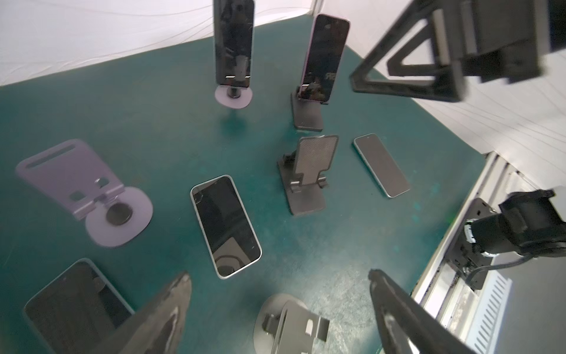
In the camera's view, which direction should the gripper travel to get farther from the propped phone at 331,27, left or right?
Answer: left
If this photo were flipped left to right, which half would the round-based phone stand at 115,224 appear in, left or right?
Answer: right
